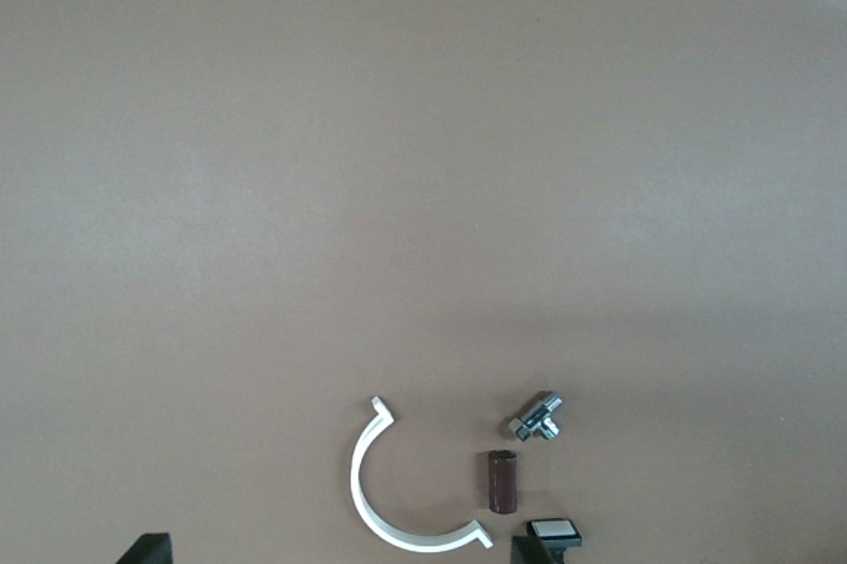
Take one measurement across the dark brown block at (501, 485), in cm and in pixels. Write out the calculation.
True span ≈ 6.7 cm
Edges: (501, 450), (501, 514)
Apparent span = 514 - 450 = 64 px
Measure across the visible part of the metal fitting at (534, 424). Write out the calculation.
True span ≈ 5.9 cm
Edges: (518, 439), (561, 401)
Apparent span = √((561 - 518)² + (439 - 401)²) = 57 px
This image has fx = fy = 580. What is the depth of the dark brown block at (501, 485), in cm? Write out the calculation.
Depth = focal length · true span / apparent span = 580 · 6.7 / 64 = 60.7 cm
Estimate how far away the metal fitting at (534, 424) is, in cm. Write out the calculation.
Depth = focal length · true span / apparent span = 580 · 5.9 / 57 = 60.0 cm
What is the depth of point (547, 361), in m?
0.60
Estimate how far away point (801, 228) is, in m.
0.58
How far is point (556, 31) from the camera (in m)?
0.55
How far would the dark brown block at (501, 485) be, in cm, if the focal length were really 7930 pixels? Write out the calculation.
Depth = focal length · true span / apparent span = 7930 · 6.7 / 64 = 830.2 cm
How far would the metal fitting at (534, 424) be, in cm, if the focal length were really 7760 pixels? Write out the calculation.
Depth = focal length · true span / apparent span = 7760 · 5.9 / 57 = 803.2 cm
